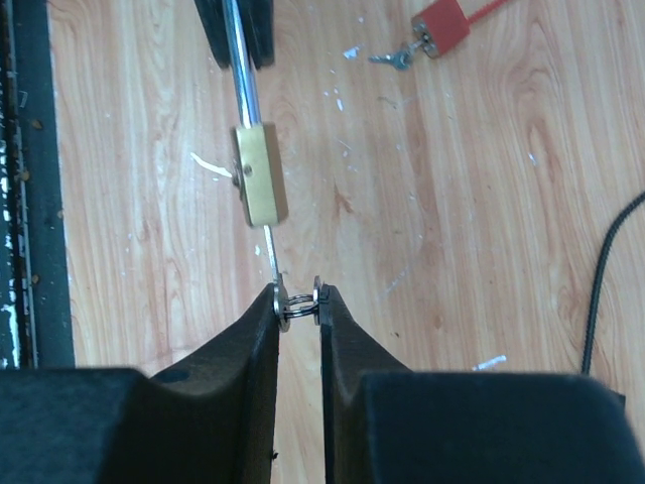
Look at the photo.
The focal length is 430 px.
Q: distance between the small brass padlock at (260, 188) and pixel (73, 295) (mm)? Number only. 262
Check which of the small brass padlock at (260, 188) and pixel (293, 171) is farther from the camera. pixel (293, 171)
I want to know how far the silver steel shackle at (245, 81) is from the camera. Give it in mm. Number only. 111
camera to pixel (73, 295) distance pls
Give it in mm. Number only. 308
